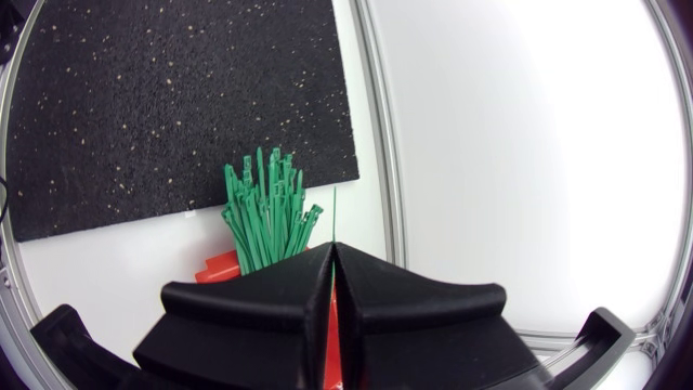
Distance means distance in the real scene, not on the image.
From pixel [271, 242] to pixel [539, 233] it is 46.1 cm.
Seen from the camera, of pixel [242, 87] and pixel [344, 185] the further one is pixel [344, 185].
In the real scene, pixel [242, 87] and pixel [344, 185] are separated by 25.6 cm, point to point.
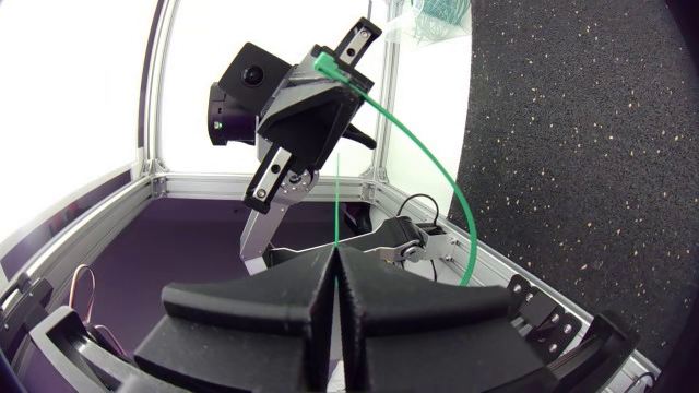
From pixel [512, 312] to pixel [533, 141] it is 27.7 cm.
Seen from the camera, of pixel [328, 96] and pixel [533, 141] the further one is pixel [533, 141].
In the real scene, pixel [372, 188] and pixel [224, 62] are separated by 62.4 cm, point to point.
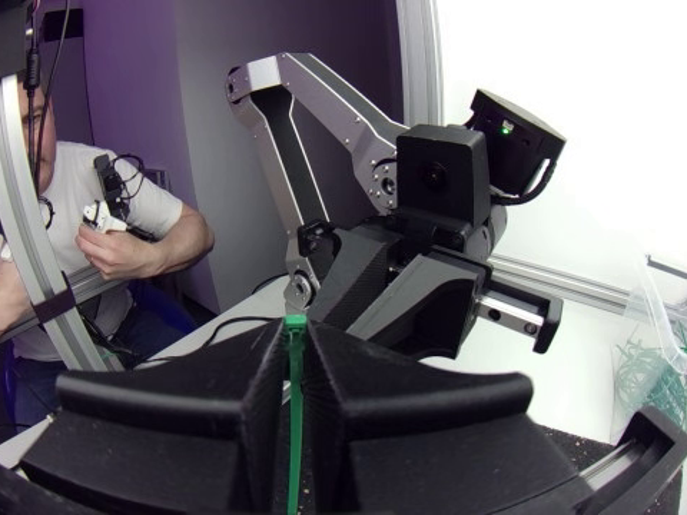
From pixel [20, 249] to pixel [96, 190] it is 49.9 cm.
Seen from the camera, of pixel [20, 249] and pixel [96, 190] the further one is pixel [96, 190].
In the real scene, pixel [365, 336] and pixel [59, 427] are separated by 10.4 cm, point to point.
